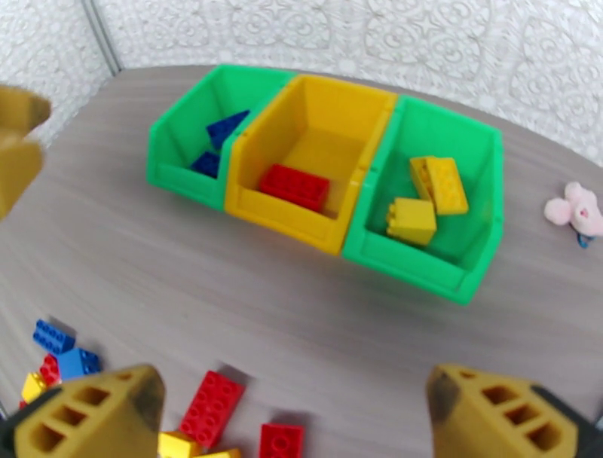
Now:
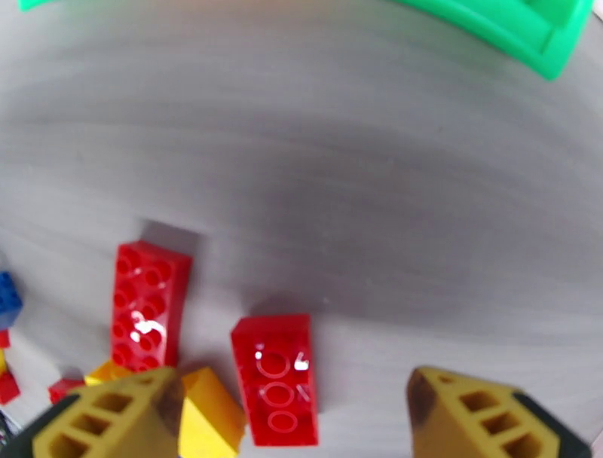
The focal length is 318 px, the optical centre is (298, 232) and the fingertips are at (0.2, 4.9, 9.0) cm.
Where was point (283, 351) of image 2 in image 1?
[287, 439]
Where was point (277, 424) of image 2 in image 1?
out of view
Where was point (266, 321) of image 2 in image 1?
[281, 425]
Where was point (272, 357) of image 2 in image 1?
[280, 441]
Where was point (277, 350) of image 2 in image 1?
[284, 437]
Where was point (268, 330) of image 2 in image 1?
[282, 428]
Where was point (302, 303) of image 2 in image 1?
[302, 422]
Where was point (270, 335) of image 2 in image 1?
[282, 430]
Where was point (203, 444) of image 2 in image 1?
out of view
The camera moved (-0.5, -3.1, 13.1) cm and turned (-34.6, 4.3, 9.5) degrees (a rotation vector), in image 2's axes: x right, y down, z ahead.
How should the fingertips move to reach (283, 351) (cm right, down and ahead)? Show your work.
Match in image 1: (287, 439)
Lens distortion: too large to triangulate
Estimated depth: about 12.0 cm
Right of the camera: about -0.6 cm
Down from the camera: about 4.8 cm
From the fingertips = (right, down, depth) - fingertips = (-0.6, 4.8, 12.0) - (0.2, 4.9, 9.0) = (-0.8, -0.1, 3.0) cm
Between the fingers? no
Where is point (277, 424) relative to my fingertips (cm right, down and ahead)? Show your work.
Match in image 1: out of view, so can't triangulate
Estimated depth: about 12.3 cm
Right of the camera: about -0.9 cm
Down from the camera: about 8.7 cm
From the fingertips = (right, down, depth) - fingertips = (-0.9, 8.7, 12.3) - (0.2, 4.9, 9.0) = (-1.1, 3.8, 3.3) cm
Between the fingers? no
